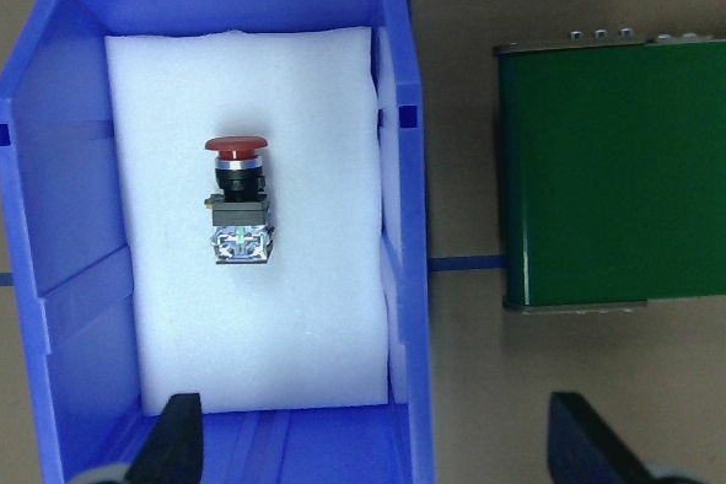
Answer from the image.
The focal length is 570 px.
- Quick one: is the blue bin @ column 50, row 108 right or left of the gripper in the frame?
- Left.
- Name the horizontal side of the red button, as seen in the picture, where the gripper is.
- Right.
- In the photo, which way is toward the red button for the gripper, vertically speaking?
- Up.
